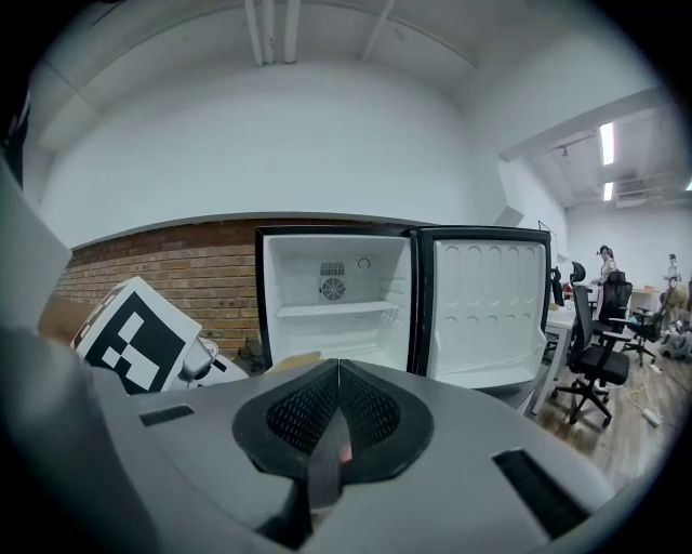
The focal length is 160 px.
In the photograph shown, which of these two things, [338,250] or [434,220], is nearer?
[338,250]

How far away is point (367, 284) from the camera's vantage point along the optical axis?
62.5 centimetres

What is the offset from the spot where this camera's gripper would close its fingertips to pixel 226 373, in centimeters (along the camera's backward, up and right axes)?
(-2.3, -4.5, -11.3)

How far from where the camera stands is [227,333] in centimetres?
79.6

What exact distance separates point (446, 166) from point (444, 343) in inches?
50.96

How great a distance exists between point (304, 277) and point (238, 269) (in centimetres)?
50.6

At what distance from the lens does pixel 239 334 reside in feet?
2.67

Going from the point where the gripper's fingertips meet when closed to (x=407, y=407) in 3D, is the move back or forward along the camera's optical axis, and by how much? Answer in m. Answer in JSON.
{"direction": "back", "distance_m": 0.057}

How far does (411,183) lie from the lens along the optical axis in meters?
0.92

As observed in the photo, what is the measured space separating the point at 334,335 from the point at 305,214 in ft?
1.99

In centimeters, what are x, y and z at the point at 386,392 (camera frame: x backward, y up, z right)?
(-6.1, -5.0, 1.8)

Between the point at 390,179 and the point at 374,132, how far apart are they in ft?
1.17

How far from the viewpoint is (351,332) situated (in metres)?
0.62

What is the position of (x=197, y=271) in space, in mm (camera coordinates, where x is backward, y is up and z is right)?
(-750, 35, -853)

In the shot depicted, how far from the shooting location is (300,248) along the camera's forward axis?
475 mm

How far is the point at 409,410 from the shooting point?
0.05m

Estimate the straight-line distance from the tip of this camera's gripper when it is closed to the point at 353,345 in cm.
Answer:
56.0

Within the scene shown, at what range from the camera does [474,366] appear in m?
0.35

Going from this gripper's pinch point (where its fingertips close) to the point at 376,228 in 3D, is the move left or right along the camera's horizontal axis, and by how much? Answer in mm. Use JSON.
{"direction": "right", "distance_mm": 88}

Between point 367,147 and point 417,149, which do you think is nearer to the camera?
point 367,147

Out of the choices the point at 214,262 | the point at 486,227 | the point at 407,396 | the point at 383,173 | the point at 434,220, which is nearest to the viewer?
the point at 407,396

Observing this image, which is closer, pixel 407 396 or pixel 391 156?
pixel 407 396

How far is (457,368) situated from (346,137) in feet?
3.97

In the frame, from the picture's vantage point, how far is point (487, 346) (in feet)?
1.13

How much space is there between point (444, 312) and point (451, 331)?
2.31 inches

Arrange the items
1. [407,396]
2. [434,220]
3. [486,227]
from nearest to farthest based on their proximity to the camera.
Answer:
[407,396], [486,227], [434,220]

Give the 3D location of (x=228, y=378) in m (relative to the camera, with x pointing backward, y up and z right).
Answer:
(-0.129, -0.103, -0.119)
